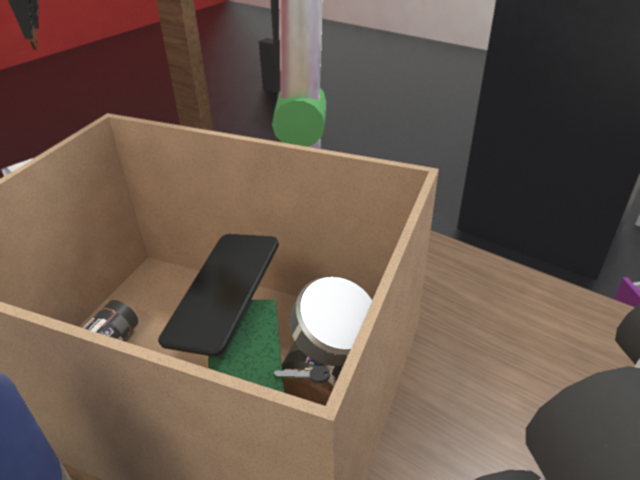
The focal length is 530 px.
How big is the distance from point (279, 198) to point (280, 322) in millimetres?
158

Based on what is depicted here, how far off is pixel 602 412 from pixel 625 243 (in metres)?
1.937

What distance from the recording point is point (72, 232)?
0.618 meters

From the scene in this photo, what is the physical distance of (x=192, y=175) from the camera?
0.639 metres

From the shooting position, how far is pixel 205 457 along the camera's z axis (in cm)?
39.3

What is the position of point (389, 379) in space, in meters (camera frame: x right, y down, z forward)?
(0.066, 0.132, 0.504)

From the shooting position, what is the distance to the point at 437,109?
285.4cm

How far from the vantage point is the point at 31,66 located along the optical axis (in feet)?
11.532

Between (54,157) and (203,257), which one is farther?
(203,257)

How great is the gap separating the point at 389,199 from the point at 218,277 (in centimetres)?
19.3

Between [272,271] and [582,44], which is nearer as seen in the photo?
[272,271]

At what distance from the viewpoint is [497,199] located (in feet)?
6.010

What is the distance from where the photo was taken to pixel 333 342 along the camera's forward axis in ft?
1.612

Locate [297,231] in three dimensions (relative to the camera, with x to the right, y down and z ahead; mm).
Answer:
(-27, -10, 629)

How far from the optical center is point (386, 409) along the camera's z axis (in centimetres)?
53.2

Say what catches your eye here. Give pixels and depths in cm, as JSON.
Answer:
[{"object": "key", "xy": [313, 374], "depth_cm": 47.5}]

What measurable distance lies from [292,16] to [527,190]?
4.420 ft
